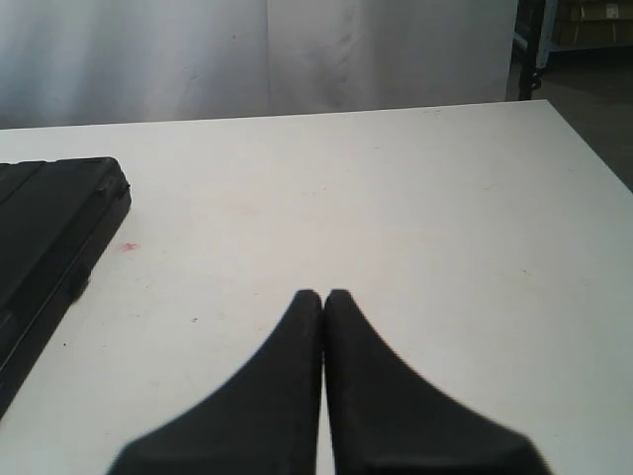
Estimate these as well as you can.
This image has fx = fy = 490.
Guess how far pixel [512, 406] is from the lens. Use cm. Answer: roughly 30.0 cm
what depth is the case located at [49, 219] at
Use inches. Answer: roughly 15.5 in
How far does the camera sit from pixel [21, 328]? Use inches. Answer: roughly 12.7 in
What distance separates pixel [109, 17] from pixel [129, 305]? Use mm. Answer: roughly 592 mm
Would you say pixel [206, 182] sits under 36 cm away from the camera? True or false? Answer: false
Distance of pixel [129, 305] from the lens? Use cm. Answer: roughly 39.0 cm
